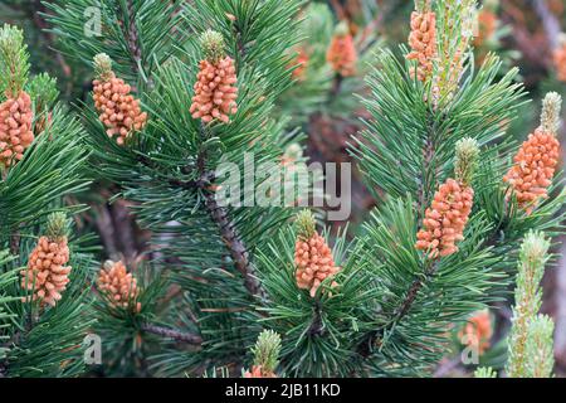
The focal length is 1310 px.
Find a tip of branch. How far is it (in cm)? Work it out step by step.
Pixel: (466, 159)
Edge pixels: (464, 184), (468, 137)
Size in the image = sqrt((468 - 464)^2 + (184 - 137)^2) = 47 px
True size: about 2.3 cm
Depth = focal length * true size / size in the image = 1310 * 2.3 / 47 = 64.1 cm
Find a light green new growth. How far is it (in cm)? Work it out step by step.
Pixel: (526, 300)
Edge pixels: (513, 377), (537, 232)
Size in the image = sqrt((537 - 513)^2 + (377 - 232)^2) = 147 px
True size: about 7.5 cm
Depth = focal length * true size / size in the image = 1310 * 7.5 / 147 = 66.8 cm
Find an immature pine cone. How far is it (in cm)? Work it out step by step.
Pixel: (536, 159)
Edge pixels: (521, 208), (556, 93)
Size in the image = sqrt((556 - 521)^2 + (208 - 93)^2) = 120 px
True size: about 6.1 cm
Depth = focal length * true size / size in the image = 1310 * 6.1 / 120 = 66.6 cm
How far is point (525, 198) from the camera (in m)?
0.679
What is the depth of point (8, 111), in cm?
64.1
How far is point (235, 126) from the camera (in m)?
0.689
